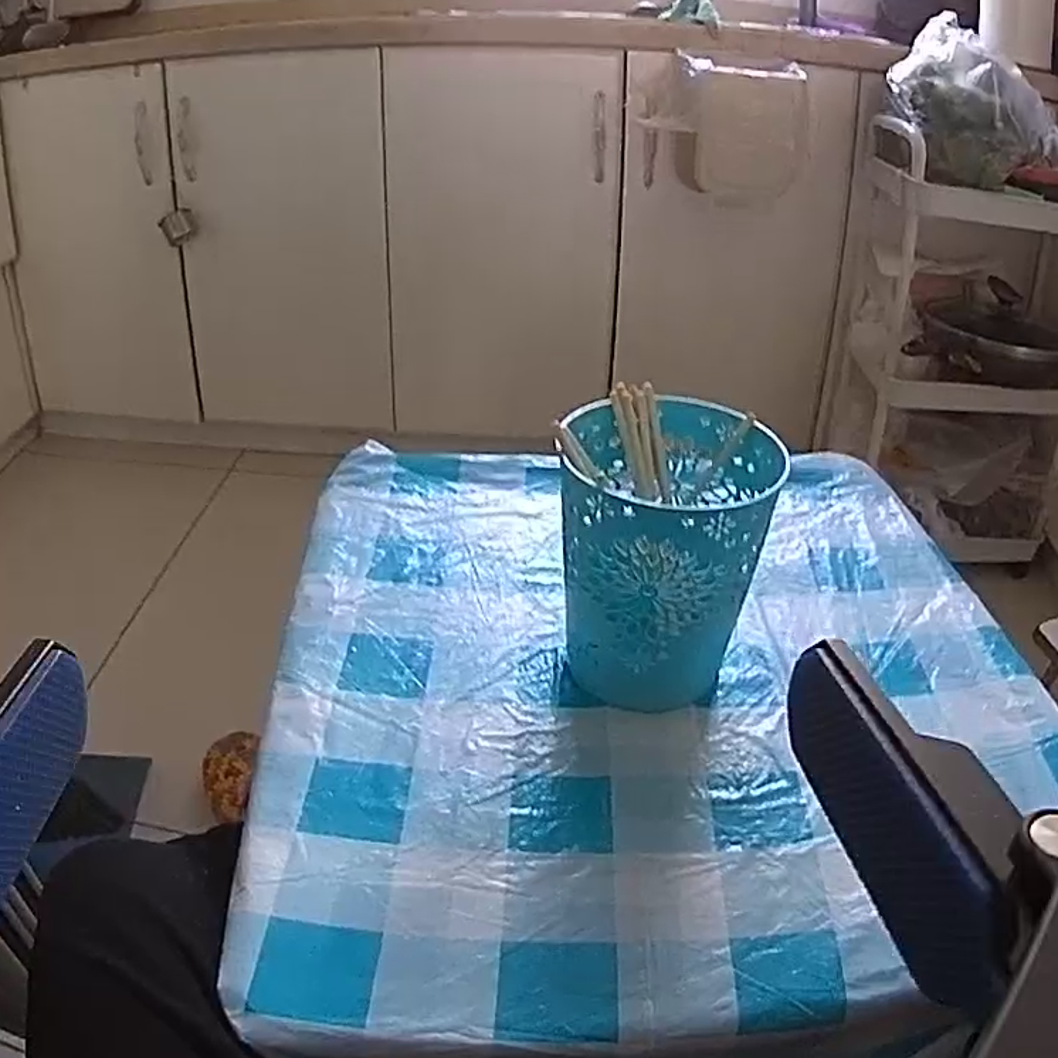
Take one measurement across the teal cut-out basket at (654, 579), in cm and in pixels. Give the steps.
Actual span ≈ 19.2 cm
Edge pixels: (652, 710), (681, 398)
Span in pixels = √((681 − 652)² + (710 − 398)²) = 313 px
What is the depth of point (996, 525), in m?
1.164
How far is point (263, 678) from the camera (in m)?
1.095
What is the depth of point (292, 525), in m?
1.410
